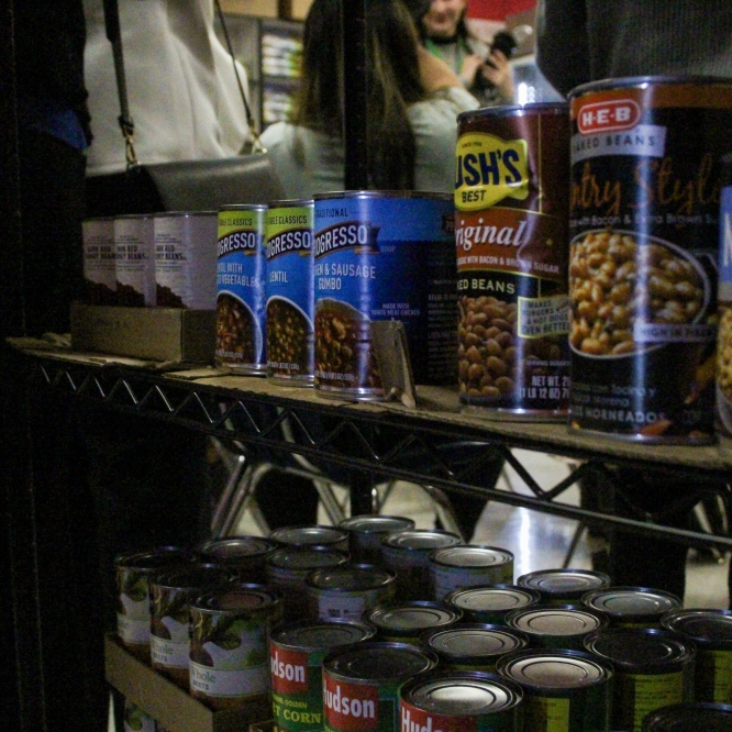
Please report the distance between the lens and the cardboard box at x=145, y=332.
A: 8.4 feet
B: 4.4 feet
B: 4.4 feet

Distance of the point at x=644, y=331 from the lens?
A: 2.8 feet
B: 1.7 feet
A: 2.8 feet

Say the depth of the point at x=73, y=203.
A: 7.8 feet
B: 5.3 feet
B: 5.3 feet

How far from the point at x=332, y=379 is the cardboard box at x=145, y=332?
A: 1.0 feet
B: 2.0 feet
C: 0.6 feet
A: 1.0 feet

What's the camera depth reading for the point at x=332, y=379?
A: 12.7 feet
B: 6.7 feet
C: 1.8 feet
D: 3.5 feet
D: 3.5 feet

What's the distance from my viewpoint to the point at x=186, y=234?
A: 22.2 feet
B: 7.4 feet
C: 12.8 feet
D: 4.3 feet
D: 4.3 feet

